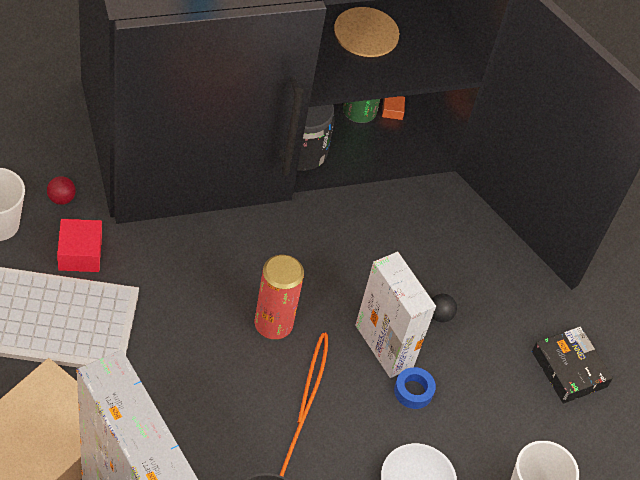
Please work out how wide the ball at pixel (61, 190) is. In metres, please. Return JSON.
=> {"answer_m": 0.04}
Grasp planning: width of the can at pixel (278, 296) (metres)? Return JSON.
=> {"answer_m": 0.05}
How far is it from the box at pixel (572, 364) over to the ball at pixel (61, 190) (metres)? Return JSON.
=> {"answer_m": 0.74}
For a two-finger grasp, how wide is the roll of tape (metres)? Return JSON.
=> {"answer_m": 0.05}
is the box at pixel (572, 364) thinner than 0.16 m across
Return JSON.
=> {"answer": true}
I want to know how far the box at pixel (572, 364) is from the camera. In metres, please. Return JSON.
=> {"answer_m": 1.78}
